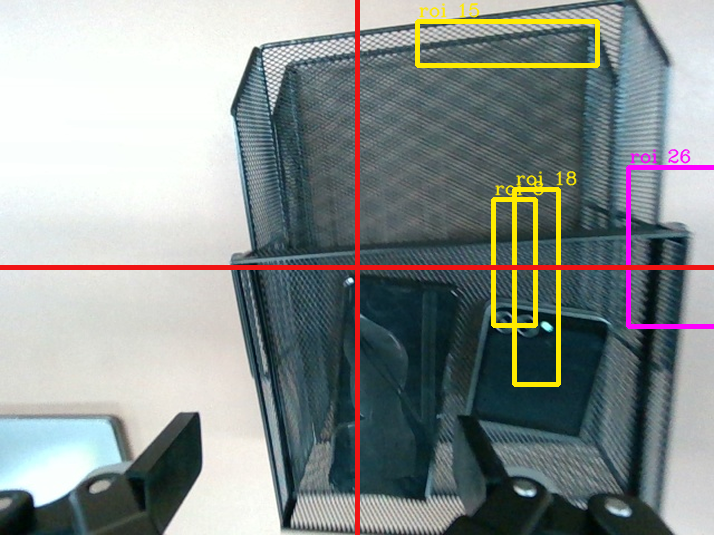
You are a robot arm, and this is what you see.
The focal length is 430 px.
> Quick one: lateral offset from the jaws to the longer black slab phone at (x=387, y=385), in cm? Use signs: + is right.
3.0
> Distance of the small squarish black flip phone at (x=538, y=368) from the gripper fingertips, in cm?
14.9
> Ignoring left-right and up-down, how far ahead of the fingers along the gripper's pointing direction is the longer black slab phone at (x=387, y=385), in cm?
11.3
